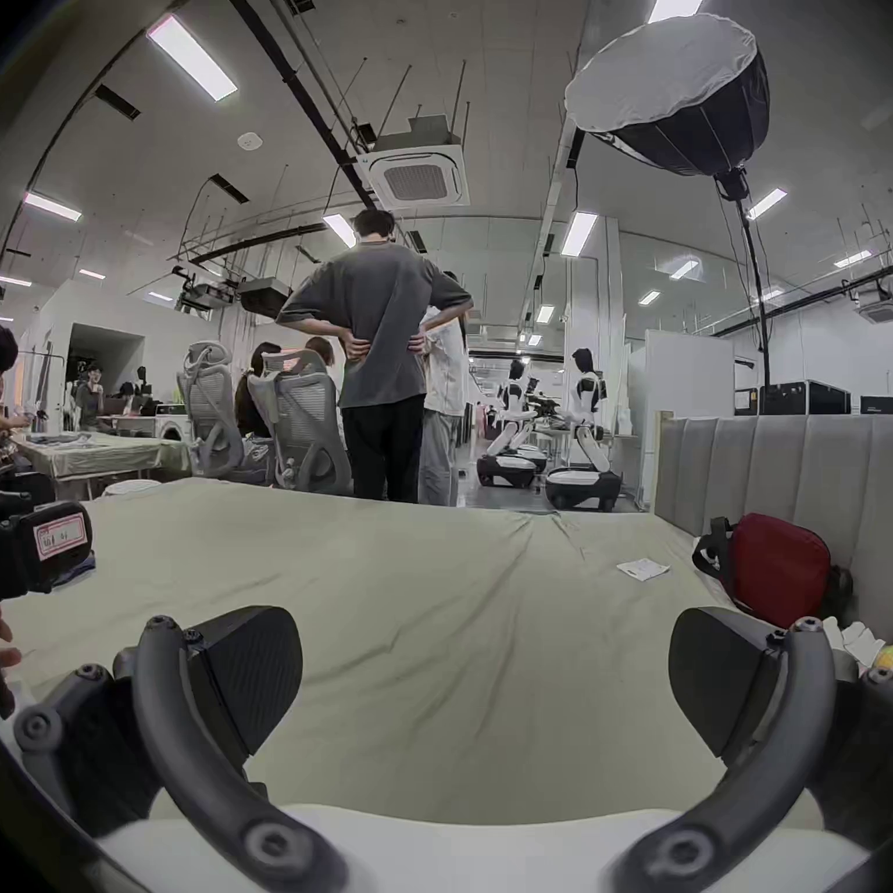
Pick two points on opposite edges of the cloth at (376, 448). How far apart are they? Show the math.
Real span ≈ 28.1 cm
Endpoints: (346, 448), (420, 448)
Span in the image = 420 - 346 = 74 px
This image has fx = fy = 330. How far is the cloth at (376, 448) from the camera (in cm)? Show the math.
Distance from the camera = focal length × real span / span in the image = 330 × 28.1 / 74 = 125.3 cm
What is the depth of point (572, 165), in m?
3.53
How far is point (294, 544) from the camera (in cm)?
64.9
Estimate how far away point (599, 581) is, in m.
0.59
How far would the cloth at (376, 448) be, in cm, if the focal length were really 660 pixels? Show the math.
Distance from the camera = focal length × real span / span in the image = 660 × 28.1 / 74 = 250.6 cm
